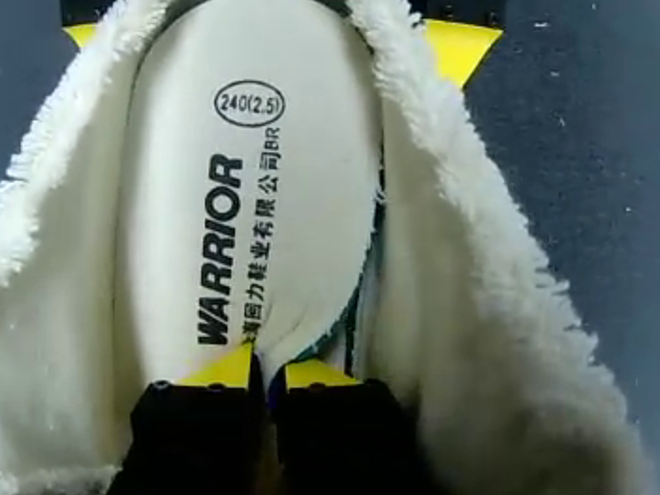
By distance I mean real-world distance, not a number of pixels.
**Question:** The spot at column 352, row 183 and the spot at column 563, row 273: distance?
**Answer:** approximately 0.082m

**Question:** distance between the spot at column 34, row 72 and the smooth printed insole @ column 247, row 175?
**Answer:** approximately 0.103m

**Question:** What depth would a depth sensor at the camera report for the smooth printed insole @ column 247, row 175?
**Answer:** approximately 0.095m

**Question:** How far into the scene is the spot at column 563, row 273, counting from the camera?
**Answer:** approximately 0.119m

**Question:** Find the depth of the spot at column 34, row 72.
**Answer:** approximately 0.109m

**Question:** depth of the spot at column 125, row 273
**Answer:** approximately 0.093m

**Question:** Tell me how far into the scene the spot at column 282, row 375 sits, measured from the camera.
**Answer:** approximately 0.102m

